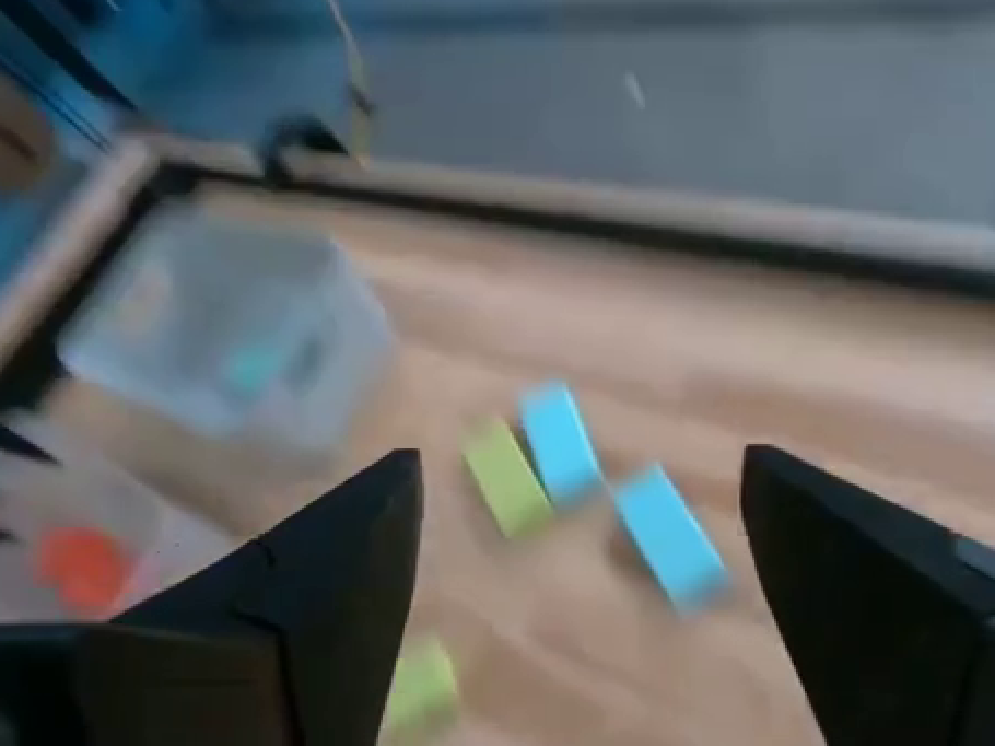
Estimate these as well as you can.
Prompt: Suppose the robot picks up the blue block at (657, 517), then the longer green block at (501, 471). Which way does its hand move between the picks, right or left?
Response: left

Prompt: Which vertical rule-of-thirds line is the blue block at (657, 517) nearer to: right or left?
Response: right

